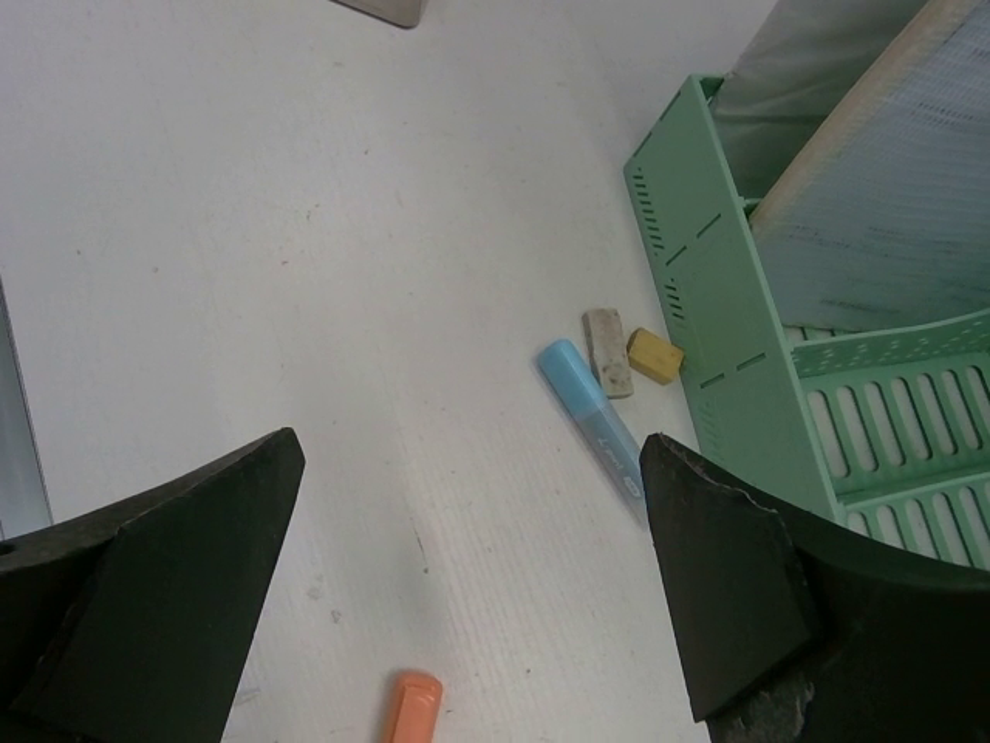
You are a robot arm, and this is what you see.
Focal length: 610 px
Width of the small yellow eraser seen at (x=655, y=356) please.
0.9in.
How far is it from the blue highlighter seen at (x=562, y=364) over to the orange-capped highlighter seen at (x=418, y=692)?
7.1in.
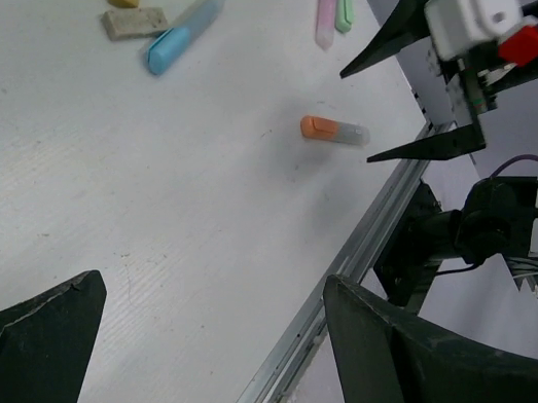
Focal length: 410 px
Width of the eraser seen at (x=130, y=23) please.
0.9in.
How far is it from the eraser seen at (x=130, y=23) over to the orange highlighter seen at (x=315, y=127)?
8.5in.
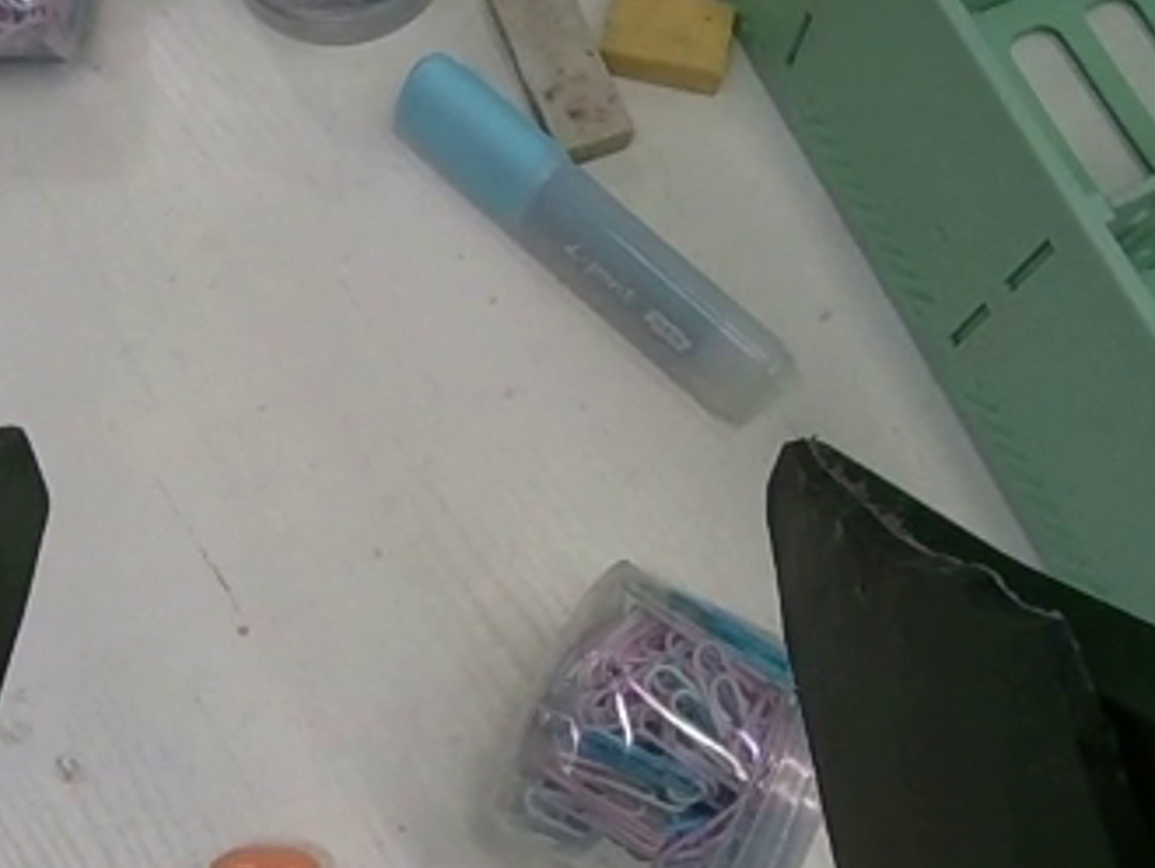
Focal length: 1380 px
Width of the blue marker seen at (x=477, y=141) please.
0.9in.
